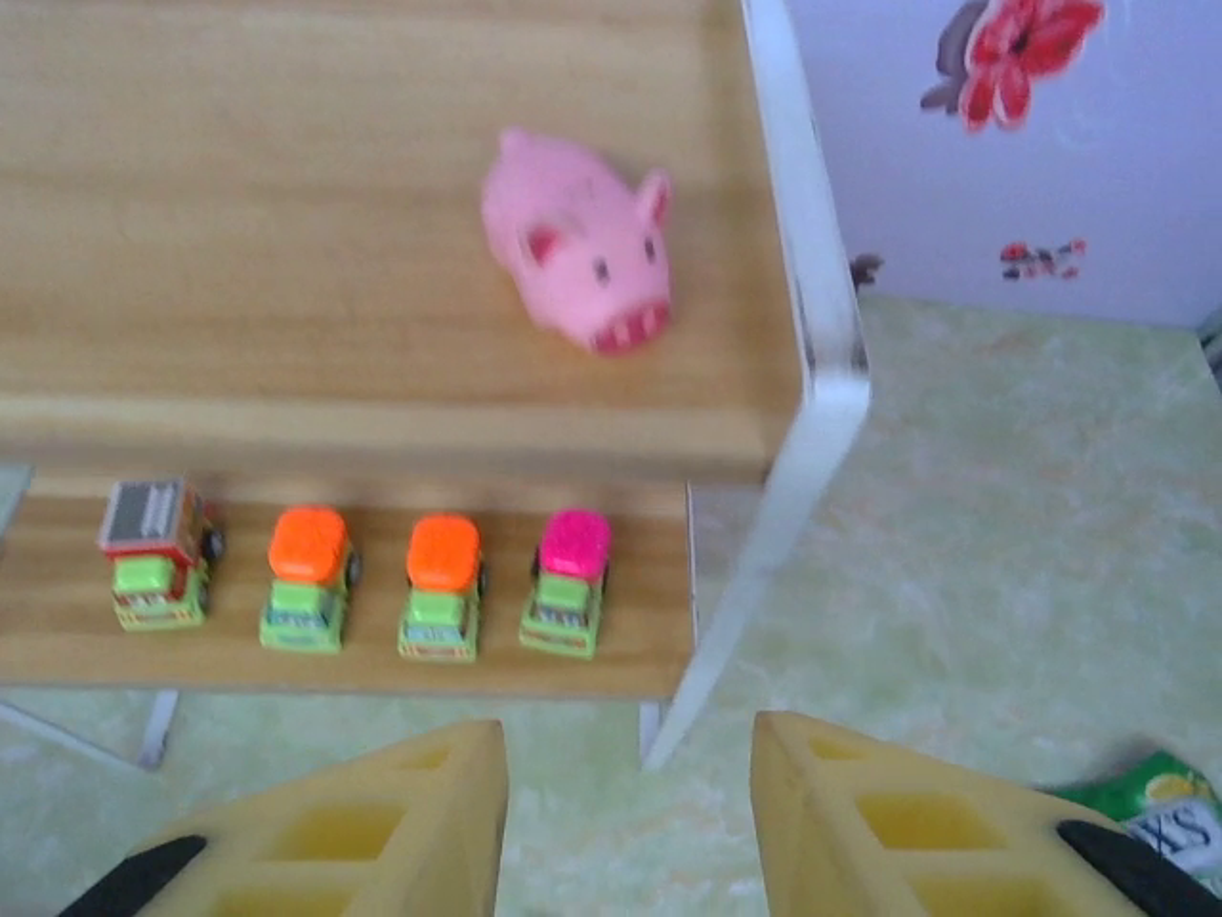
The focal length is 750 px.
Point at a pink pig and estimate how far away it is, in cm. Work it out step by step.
Pixel: (577, 260)
Endpoints: (481, 214), (672, 275)
Apparent size = sqrt((672 - 481)^2 + (275 - 214)^2) = 201 px
Physical size ≈ 4.1 cm
Distance from the camera = focal length * physical size / apparent size = 750 * 4.1 / 201 = 15.3 cm
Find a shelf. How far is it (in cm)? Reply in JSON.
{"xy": [289, 230], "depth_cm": 16.8}
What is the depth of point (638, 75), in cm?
20.8
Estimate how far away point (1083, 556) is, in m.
0.515
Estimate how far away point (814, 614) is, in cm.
48.2
